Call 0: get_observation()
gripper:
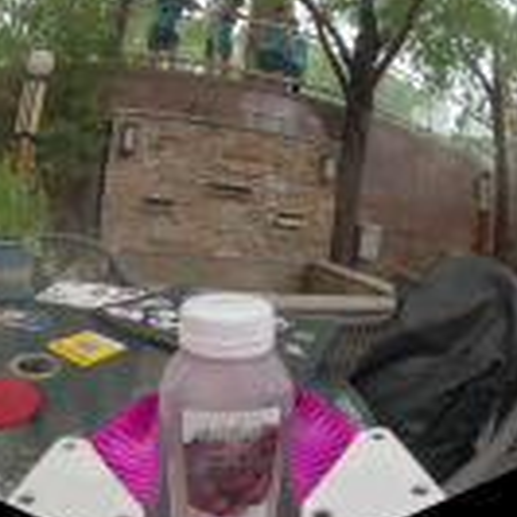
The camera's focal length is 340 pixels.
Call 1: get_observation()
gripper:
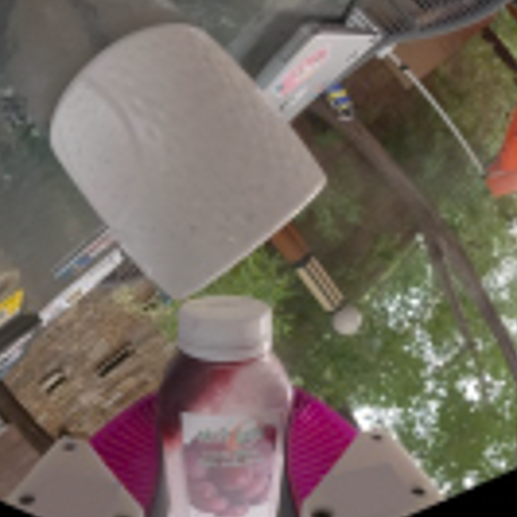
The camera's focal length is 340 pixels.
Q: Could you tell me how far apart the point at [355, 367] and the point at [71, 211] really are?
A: roughly 302 cm
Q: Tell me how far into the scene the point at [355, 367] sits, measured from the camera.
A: roughly 288 cm
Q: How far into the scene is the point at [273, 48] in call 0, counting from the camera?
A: roughly 349 cm
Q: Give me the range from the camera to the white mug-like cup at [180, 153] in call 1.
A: roughly 12 cm
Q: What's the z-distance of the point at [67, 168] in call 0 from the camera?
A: roughly 241 cm
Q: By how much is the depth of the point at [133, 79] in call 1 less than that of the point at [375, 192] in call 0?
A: 390 cm
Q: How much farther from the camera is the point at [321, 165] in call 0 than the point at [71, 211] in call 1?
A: 354 cm
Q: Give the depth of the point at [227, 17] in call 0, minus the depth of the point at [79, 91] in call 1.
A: 309 cm
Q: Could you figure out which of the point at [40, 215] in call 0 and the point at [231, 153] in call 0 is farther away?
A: the point at [231, 153] in call 0
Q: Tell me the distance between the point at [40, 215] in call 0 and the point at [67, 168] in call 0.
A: roughly 228 cm
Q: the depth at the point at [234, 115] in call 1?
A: roughly 13 cm
